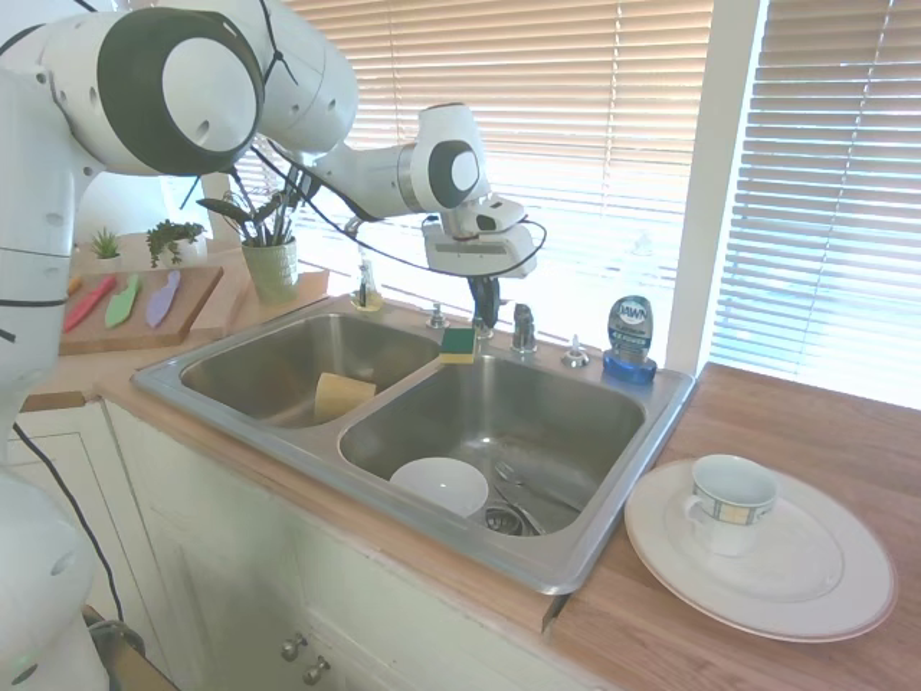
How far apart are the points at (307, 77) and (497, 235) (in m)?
0.37
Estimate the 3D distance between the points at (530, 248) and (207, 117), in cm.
52.6
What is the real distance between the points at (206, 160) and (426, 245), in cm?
55.1
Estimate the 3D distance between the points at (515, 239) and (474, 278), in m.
0.12
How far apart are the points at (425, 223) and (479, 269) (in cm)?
12.9
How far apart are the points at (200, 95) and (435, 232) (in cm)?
55.2
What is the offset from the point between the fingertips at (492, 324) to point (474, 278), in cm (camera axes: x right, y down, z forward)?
-3.2, -7.2, -4.0
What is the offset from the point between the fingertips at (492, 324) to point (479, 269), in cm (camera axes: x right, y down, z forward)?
-2.4, -8.2, -6.8
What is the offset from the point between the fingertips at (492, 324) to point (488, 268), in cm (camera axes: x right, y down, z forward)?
-1.1, -8.2, -8.1
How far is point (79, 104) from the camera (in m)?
0.36
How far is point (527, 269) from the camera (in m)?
0.82
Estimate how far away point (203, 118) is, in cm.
36.4
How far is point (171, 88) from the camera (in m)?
0.35
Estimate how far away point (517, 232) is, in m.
0.81
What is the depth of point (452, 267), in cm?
90.7
